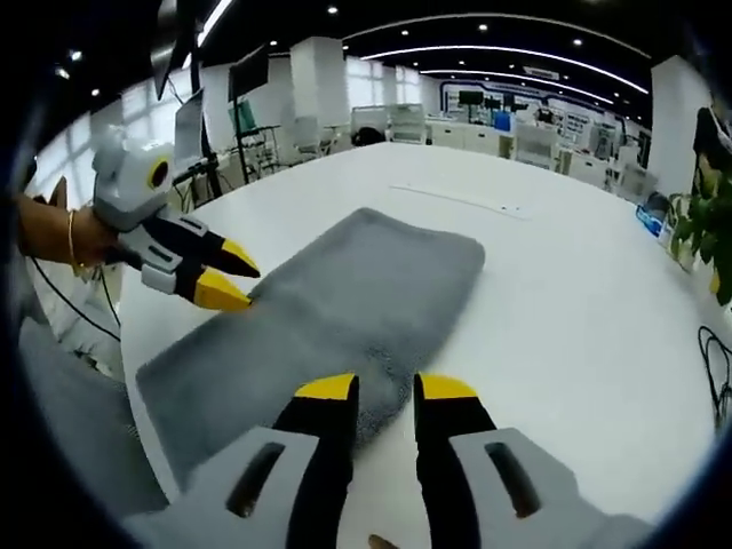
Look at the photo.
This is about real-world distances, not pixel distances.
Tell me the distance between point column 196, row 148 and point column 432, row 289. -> 79.5 cm
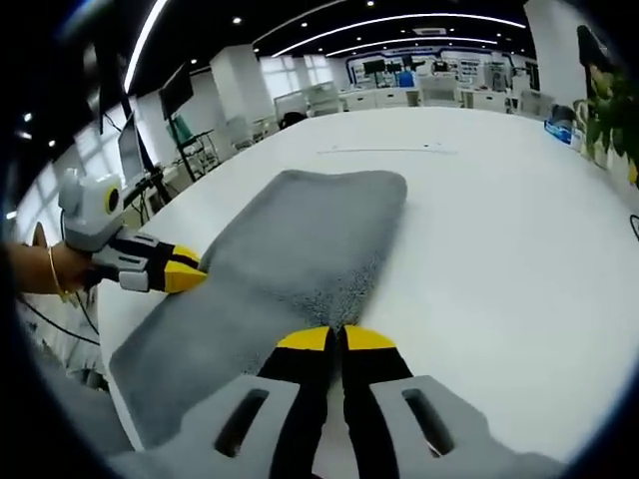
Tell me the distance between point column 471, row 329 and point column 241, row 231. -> 23.1 cm
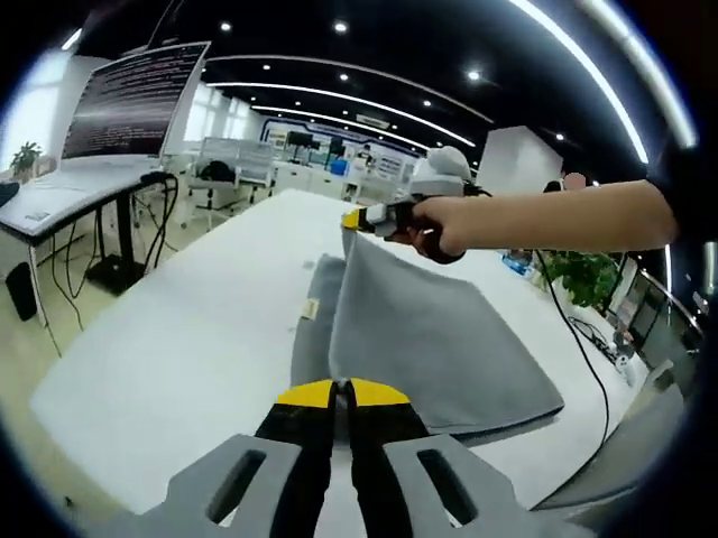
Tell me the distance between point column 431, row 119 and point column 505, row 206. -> 563.2 cm
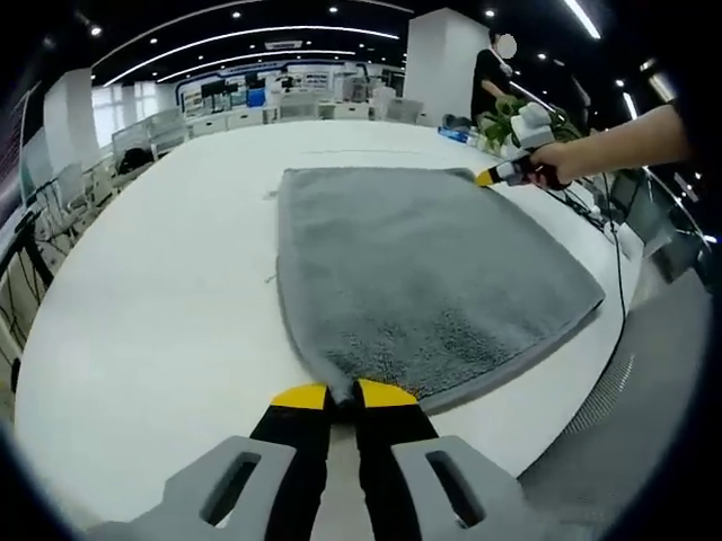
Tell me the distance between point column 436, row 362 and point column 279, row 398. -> 9.0 cm
